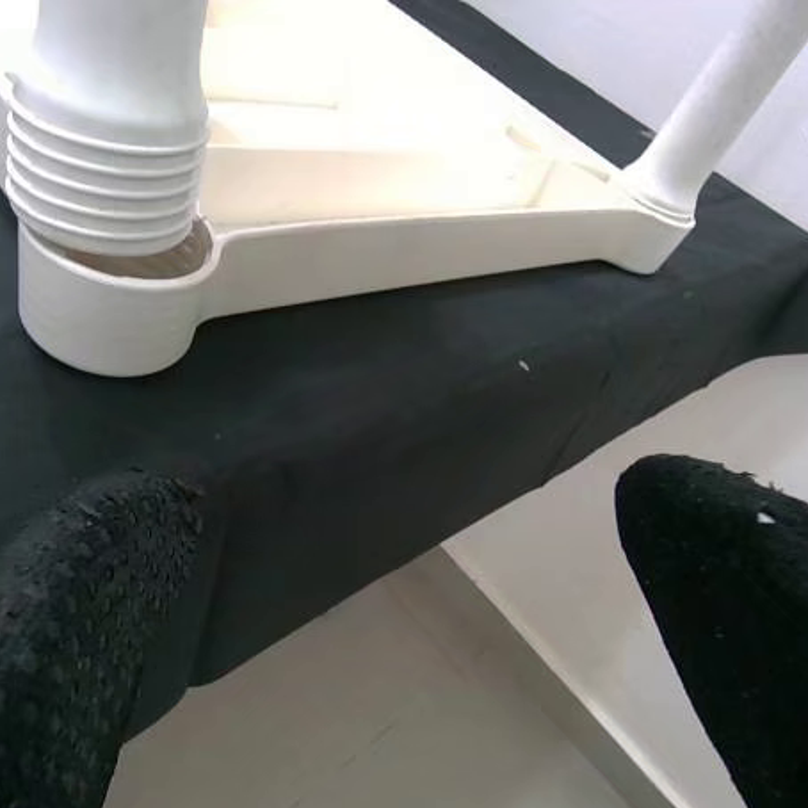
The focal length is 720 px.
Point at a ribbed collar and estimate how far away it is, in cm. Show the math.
Pixel: (109, 152)
Edges: (8, 129), (207, 129)
Span in the image = 207 - 8 = 199 px
Real span ≈ 4.9 cm
Distance = focal length · real span / span in the image = 720 · 4.9 / 199 = 17.7 cm
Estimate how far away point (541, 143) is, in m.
0.432
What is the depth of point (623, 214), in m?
0.405
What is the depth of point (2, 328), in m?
0.215
